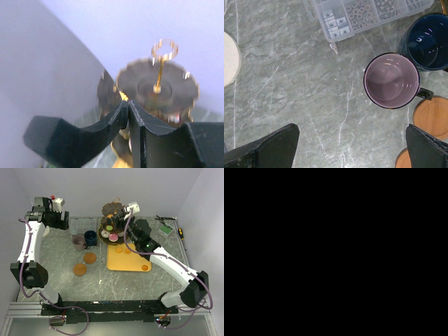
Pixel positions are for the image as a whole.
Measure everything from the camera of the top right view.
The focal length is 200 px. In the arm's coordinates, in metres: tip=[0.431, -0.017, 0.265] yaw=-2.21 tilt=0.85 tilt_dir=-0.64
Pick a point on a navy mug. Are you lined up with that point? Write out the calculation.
Navy mug: at (433, 40)
Spot straight below the gripper: (355, 106)
Error right in the image ≈ 0.150 m
Error up in the image ≈ 0.130 m
Image right, in the arm's axes = (cos(yaw), sin(yaw)) = (cos(-2.21), sin(-2.21)) = (-0.597, -0.803)
Image up, in the arm's axes = (-sin(yaw), cos(yaw)) = (0.803, -0.597)
Move = error right · image right + error up · image up = 0.150 · (-0.597, -0.803) + 0.130 · (0.803, -0.597) = (0.015, -0.198) m
New position = tip + move = (0.431, -0.017) + (0.015, -0.198) = (0.446, -0.215) m
Distance to move = √(0.015² + (-0.198)²) = 0.199 m
Lined up (within 0.02 m)? 0.199 ≥ 0.02, so no
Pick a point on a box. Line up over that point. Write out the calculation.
Box: at (366, 11)
Spot straight below the gripper: (355, 106)
Error right in the image ≈ 0.019 m
Error up in the image ≈ 0.174 m
Image right, in the arm's axes = (cos(yaw), sin(yaw)) = (cos(-2.21), sin(-2.21)) = (-0.597, -0.803)
Image up, in the arm's axes = (-sin(yaw), cos(yaw)) = (0.803, -0.597)
Move = error right · image right + error up · image up = 0.019 · (-0.597, -0.803) + 0.174 · (0.803, -0.597) = (0.128, -0.119) m
New position = tip + move = (0.431, -0.017) + (0.128, -0.119) = (0.559, -0.136) m
Distance to move = √(0.128² + (-0.119)²) = 0.175 m
Lined up before moving (within 0.02 m)? 0.175 ≥ 0.02, so no
